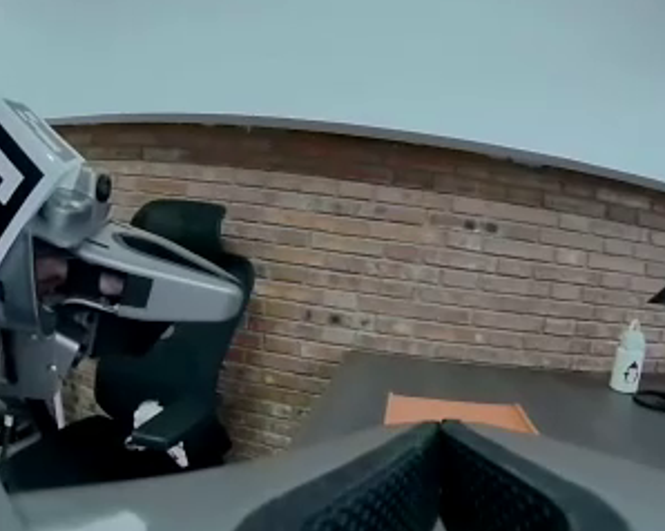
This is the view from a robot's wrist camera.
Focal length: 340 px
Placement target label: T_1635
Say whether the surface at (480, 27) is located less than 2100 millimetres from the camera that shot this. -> Yes.
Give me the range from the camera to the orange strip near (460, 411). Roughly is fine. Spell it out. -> Five hundred forty-three millimetres.
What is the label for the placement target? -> The placement target label is T_1635.
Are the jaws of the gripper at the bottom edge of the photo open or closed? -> Closed
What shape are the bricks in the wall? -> Rectangular
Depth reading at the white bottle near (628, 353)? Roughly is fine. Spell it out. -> Seven hundred twenty-three millimetres.
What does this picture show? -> A gripper faces a dark table with a flat orange item and a white bottle on it, with a brick wall, a black chair and another robot gripper also in view.
